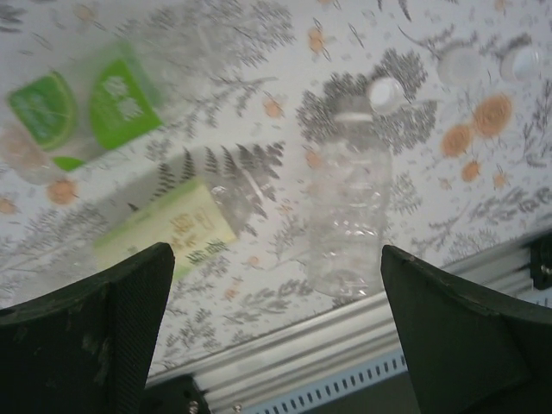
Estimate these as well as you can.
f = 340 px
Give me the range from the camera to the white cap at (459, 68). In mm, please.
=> 297 mm
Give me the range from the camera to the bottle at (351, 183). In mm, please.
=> 316 mm
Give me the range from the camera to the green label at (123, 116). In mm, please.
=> 209 mm
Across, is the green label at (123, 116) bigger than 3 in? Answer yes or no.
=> no
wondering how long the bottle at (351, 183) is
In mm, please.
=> 202 mm
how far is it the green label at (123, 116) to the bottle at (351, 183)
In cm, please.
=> 20.1 cm
